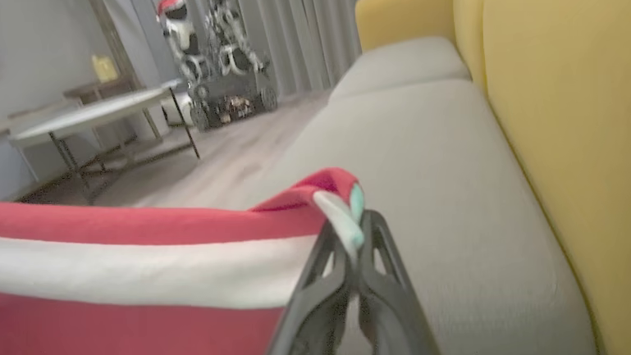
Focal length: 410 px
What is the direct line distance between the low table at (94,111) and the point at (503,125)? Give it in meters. 1.966 meters
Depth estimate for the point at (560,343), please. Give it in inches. 15.5 inches
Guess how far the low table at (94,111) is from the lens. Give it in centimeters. 213.1 centimeters
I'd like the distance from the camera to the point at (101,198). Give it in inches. 90.1 inches
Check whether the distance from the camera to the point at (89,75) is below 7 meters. yes
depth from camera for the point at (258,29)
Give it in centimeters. 359.0 centimeters
